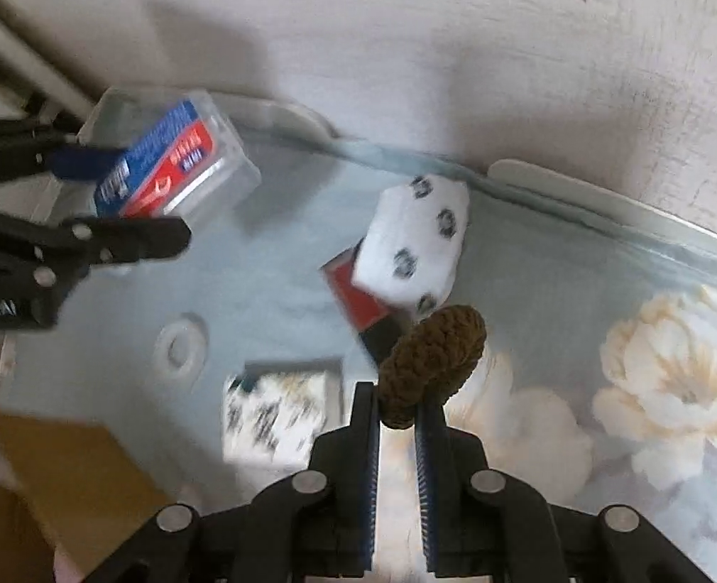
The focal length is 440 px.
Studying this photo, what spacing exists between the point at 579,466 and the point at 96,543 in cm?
23.2

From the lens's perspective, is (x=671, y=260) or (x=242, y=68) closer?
(x=671, y=260)

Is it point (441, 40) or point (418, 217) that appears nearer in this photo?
point (441, 40)

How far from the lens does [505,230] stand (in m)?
0.213

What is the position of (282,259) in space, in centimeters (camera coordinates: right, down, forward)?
(-4.5, -1.9, 25.6)

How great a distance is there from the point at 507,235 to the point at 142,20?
253 millimetres

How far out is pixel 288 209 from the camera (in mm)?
265

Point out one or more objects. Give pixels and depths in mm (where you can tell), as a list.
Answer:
- white sock (417,244): 190 mm
- small patterned card (279,411): 208 mm
- cardboard box (59,483): 181 mm
- brown hair tie (434,361)
- white tape ring (182,344)

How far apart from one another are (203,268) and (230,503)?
0.491 ft

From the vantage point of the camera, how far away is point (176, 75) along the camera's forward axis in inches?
10.38

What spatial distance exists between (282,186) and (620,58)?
21.4 cm

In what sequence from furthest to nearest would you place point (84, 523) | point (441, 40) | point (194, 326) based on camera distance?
point (194, 326) → point (84, 523) → point (441, 40)

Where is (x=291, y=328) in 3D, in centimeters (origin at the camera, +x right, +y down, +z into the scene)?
(-3.7, 2.1, 24.1)

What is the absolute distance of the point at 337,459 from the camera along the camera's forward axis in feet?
0.284

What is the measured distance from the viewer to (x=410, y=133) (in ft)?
0.690

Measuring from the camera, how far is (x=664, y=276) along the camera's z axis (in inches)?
6.93

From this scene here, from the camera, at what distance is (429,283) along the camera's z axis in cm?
18.8

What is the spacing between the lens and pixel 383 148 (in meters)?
0.236
